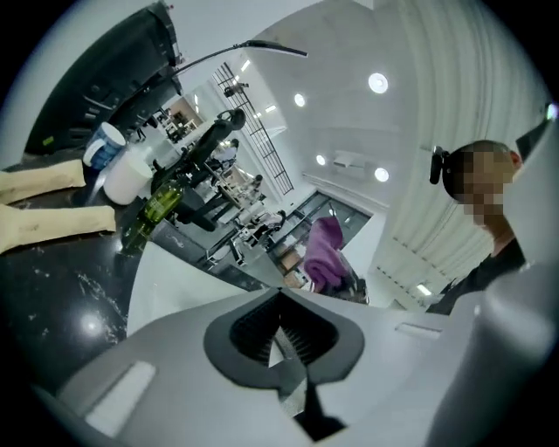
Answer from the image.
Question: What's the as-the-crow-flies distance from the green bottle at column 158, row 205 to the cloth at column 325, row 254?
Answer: Approximately 0.37 metres

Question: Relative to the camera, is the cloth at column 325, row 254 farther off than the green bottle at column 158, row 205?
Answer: No

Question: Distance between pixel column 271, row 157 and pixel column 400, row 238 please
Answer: Approximately 5.81 metres

